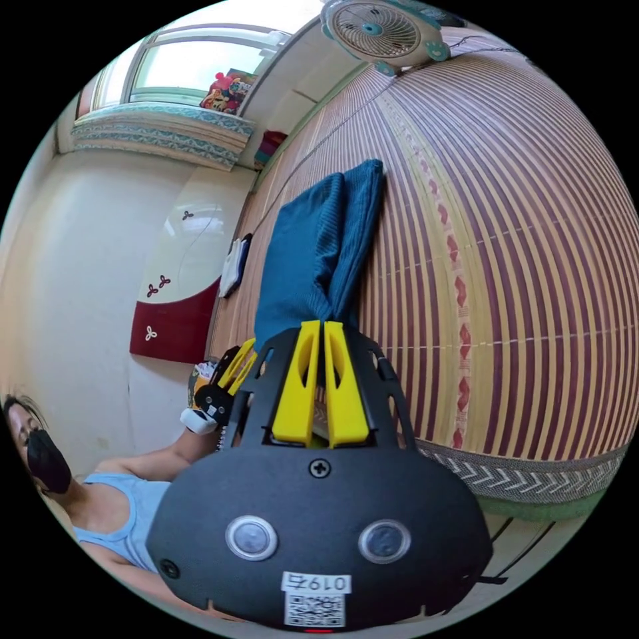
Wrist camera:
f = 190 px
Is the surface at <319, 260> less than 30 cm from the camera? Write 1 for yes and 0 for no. 1
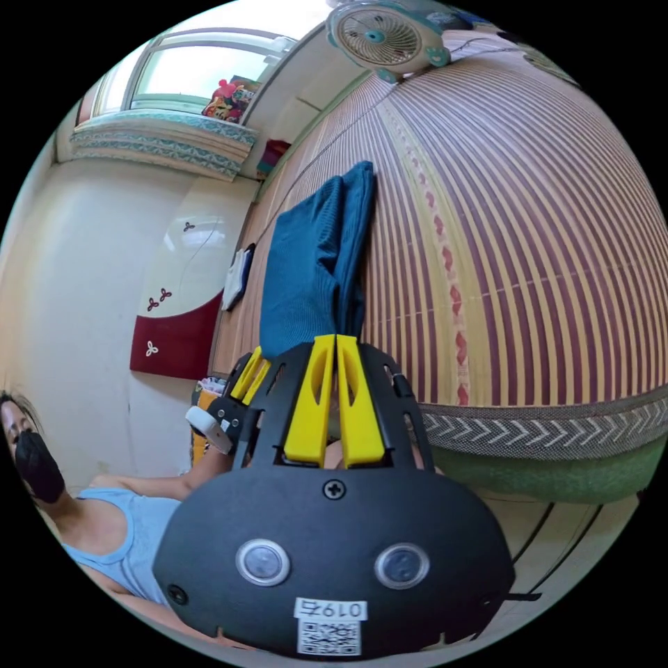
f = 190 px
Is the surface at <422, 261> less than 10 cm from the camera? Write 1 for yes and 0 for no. 0
